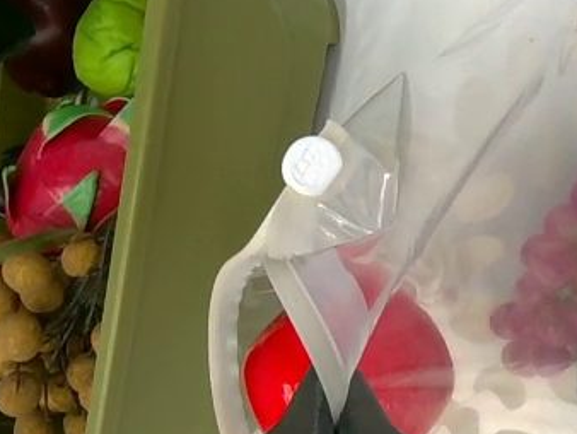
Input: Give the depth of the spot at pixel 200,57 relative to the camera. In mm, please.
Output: 295 mm
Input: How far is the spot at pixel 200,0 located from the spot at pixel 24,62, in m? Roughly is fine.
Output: 0.22 m
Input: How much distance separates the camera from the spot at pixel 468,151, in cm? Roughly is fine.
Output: 34 cm
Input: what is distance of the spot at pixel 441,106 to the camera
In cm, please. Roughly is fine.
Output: 36 cm
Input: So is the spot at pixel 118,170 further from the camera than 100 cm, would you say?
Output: no
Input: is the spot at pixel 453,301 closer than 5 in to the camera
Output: no
